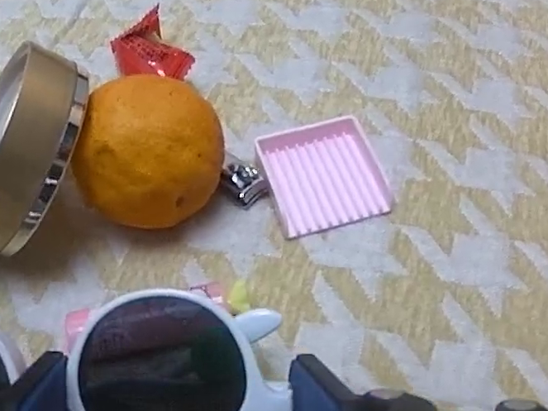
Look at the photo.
If the photo is rotated 90 degrees clockwise, which ends up farther left: the orange at x=149, y=151 or the red wrapper? Return JSON.

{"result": "the orange"}

In a left-right mirrored copy of this photo, which side shows the orange at x=149, y=151, right or left? Return JSON.

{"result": "right"}

In a NumPy image array indexed as img[row, col] with row 0 at the top, is the row index of the red wrapper larger than that of the orange at x=149, y=151? Return JSON.

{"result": "no"}

